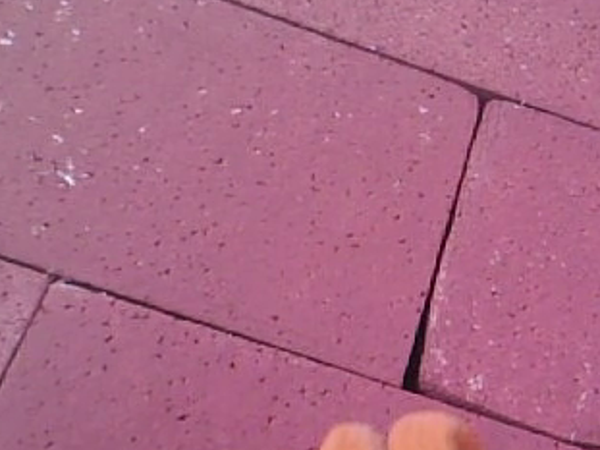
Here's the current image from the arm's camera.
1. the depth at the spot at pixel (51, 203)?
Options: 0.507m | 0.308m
0.308m
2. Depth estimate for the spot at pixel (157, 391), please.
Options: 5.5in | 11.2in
11.2in
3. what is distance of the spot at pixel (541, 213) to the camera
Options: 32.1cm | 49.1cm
32.1cm
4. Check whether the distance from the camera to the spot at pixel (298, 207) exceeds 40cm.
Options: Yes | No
No
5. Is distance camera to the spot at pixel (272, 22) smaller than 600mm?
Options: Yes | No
Yes
